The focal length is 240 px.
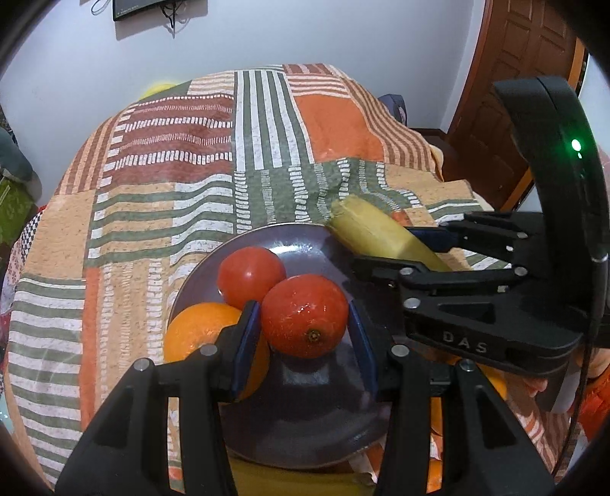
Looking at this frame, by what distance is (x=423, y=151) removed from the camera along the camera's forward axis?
36.2cm

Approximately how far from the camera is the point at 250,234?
20.3 cm

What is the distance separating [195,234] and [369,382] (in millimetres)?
198

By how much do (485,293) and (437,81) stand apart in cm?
196.5

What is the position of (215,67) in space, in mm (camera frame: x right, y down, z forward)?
(-408, -809, 772)

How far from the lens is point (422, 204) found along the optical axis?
0.257 metres

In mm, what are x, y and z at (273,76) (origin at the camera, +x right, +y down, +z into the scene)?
(-66, -342, 379)

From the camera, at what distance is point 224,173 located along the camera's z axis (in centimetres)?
26.5

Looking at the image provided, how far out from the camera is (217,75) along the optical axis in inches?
13.77

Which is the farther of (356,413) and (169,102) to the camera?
(169,102)

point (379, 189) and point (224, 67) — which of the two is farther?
point (224, 67)

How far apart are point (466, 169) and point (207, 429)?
2169 millimetres

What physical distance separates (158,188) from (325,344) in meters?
0.252

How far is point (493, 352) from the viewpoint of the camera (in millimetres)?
57

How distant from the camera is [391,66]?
107.1cm

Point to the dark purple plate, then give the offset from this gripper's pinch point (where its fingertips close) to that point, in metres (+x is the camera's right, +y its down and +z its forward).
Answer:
[305, 411], offset (0.000, 0.078, 0.000)

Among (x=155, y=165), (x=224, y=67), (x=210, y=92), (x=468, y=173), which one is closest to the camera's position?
(x=155, y=165)

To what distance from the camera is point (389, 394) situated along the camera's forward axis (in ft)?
0.202
